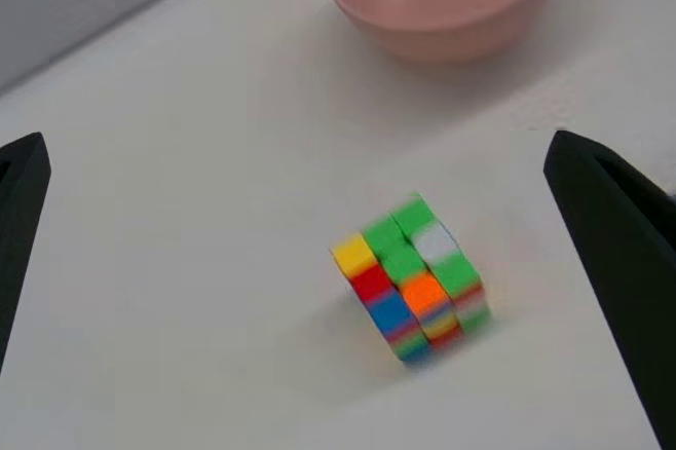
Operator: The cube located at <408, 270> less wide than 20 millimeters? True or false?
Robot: False
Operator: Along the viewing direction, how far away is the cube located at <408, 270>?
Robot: 322 millimeters, roughly.
